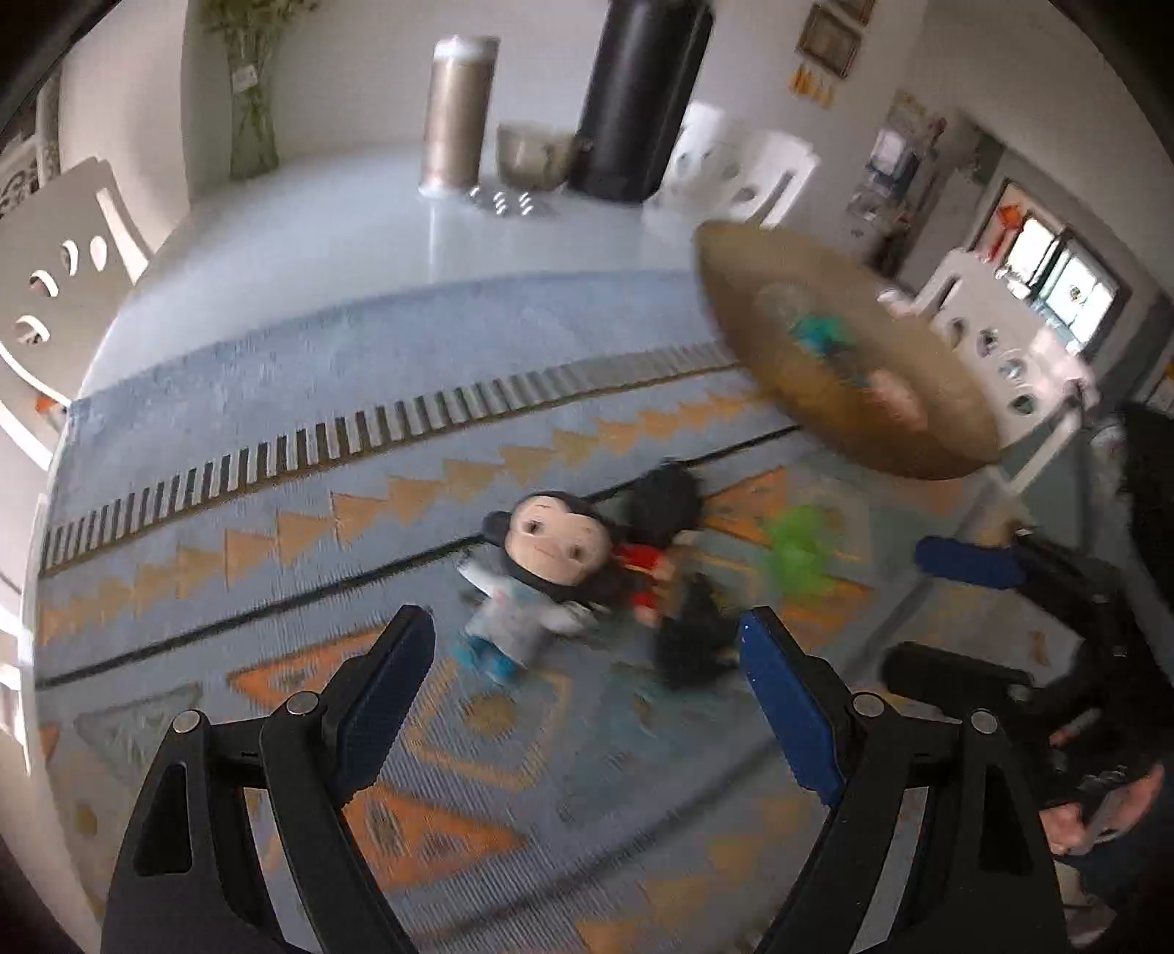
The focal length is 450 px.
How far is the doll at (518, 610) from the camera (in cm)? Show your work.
Real size ≈ 6.4 cm
Edges: (485, 672), (578, 498)
Size in the image = √((578 − 485)² + (672 − 498)²) = 197 px
Distance from the camera = focal length × real size ÷ size in the image = 450 × 6.4 ÷ 197 = 14.6 cm
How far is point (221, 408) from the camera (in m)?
0.181
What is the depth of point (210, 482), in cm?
15.6
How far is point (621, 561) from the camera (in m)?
0.157
